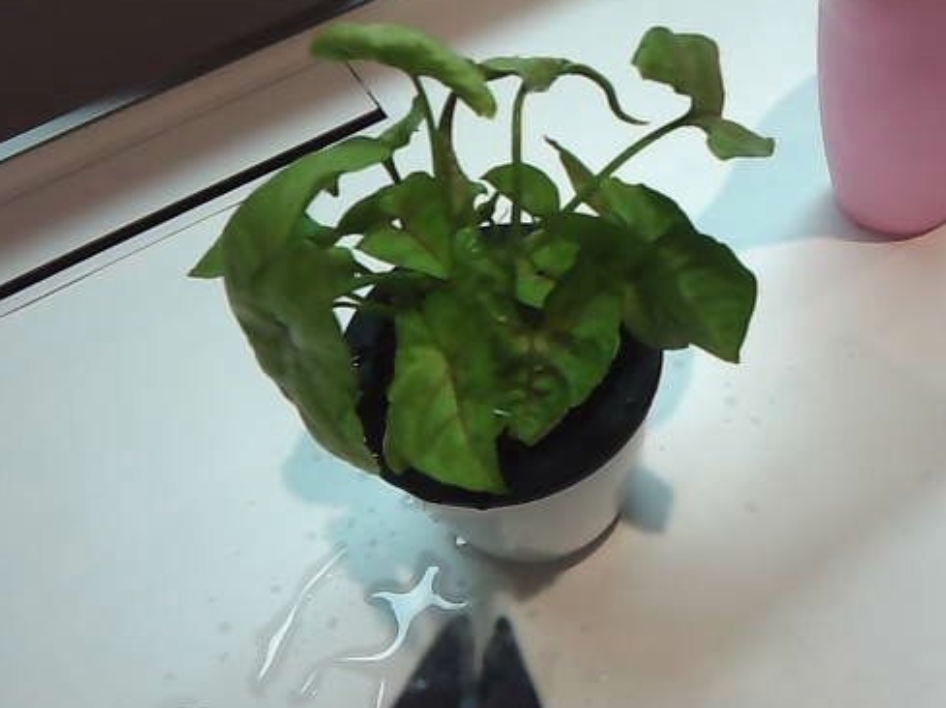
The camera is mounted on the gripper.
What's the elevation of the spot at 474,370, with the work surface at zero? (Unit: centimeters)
20.7 cm
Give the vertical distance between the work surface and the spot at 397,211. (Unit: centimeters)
21.2 cm
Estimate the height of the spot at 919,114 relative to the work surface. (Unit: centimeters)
12.8 cm
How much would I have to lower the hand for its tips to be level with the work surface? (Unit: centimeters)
32.3 cm
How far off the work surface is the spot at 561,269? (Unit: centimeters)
20.7 cm
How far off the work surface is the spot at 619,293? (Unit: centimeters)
19.9 cm
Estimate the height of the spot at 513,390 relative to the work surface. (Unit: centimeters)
19.1 cm
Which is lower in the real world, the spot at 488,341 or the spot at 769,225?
the spot at 769,225
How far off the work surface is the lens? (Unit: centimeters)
42.0 cm
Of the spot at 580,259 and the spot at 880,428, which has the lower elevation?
the spot at 880,428
